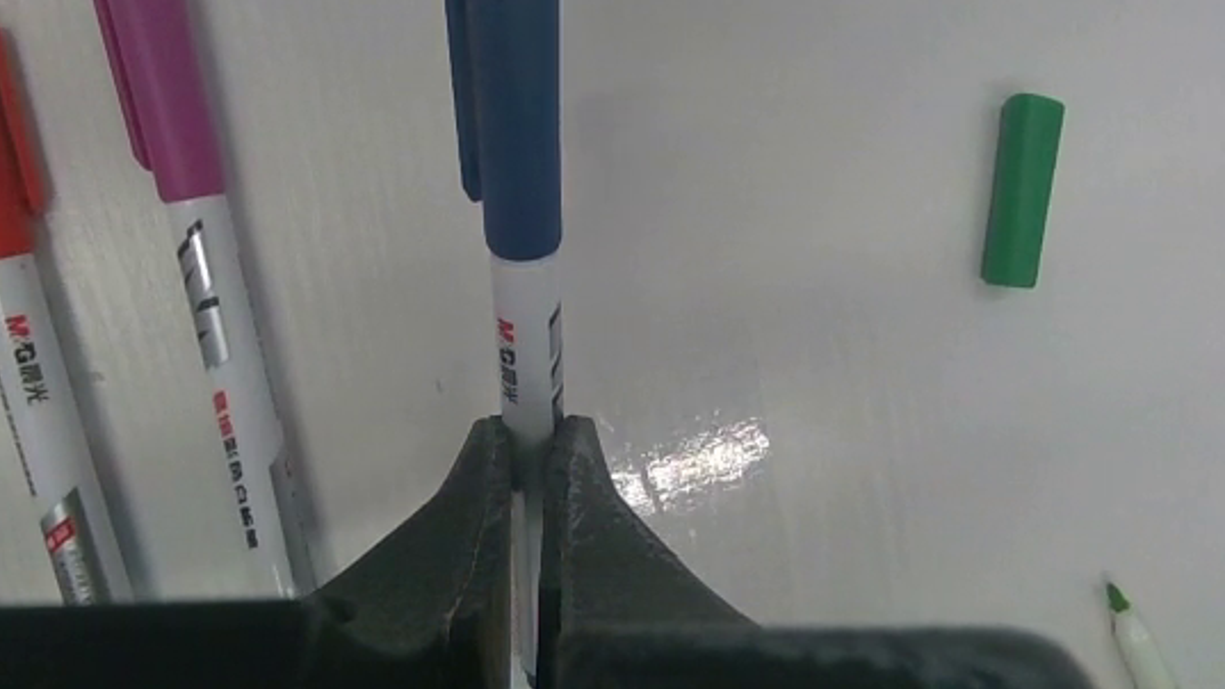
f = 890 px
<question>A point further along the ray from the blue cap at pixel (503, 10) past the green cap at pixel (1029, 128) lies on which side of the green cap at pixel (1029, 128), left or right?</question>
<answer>Right</answer>
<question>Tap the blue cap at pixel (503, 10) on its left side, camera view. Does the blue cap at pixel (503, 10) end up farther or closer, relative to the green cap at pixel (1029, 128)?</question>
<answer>Closer</answer>
